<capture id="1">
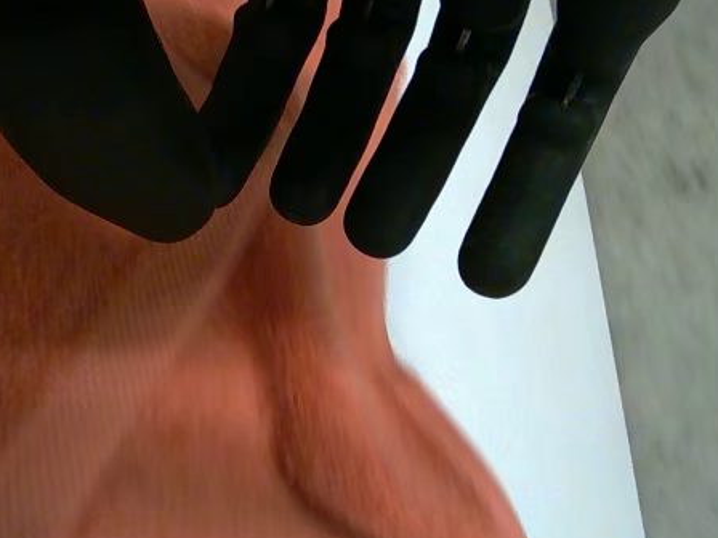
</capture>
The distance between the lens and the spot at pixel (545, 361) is 36.7 cm.
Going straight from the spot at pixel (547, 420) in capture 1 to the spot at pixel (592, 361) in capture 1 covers 10.7 cm.
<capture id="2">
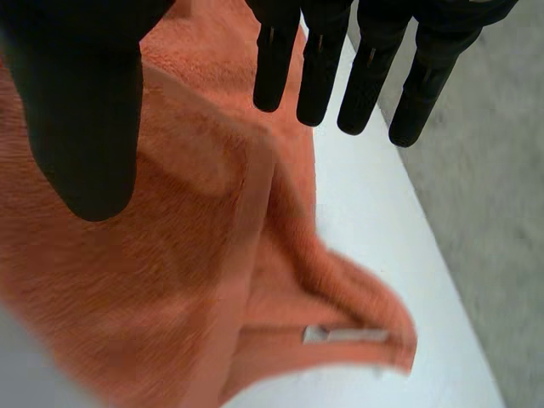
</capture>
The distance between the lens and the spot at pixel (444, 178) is 51.4 cm.
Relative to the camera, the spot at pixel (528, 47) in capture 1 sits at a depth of 47.2 cm.
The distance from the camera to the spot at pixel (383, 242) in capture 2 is 37.0 cm.
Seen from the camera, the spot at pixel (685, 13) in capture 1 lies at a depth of 49.5 cm.
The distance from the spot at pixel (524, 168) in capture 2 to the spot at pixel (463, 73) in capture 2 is 16.3 cm.
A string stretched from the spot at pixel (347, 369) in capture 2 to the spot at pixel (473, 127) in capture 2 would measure 41.6 cm.
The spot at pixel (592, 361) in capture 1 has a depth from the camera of 44.1 cm.
